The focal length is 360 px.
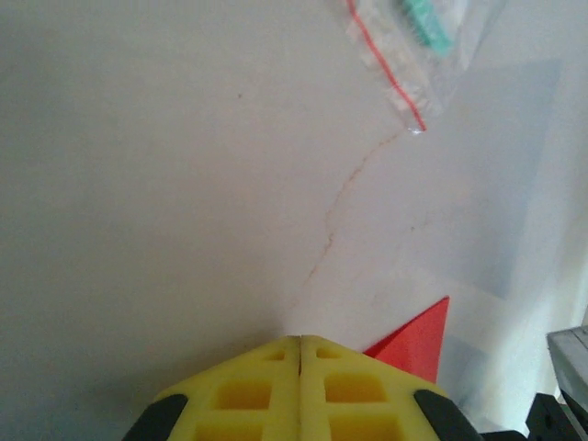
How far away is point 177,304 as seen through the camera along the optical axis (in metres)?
0.073

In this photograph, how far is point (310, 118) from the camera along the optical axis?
84 millimetres

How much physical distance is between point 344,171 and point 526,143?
14.2 centimetres

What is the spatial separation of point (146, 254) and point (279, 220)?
0.031 meters

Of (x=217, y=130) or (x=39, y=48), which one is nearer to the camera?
(x=39, y=48)

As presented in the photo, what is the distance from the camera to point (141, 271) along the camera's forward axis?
66mm

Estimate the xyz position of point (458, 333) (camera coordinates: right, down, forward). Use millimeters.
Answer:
(86, 60, 188)

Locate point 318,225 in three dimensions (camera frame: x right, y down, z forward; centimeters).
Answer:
(0.6, 0.1, 9.5)

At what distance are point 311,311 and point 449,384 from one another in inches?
5.59

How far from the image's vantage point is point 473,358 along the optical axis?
0.711ft

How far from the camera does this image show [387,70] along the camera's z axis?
0.319ft

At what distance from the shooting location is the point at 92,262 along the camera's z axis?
0.198ft

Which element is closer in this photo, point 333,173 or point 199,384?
point 199,384

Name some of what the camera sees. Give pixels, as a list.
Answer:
- clear plastic packet (413,56)

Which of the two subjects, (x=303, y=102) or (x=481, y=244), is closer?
(x=303, y=102)

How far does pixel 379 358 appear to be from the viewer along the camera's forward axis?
133mm

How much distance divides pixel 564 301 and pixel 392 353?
0.354 metres

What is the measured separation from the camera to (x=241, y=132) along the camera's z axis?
0.239ft
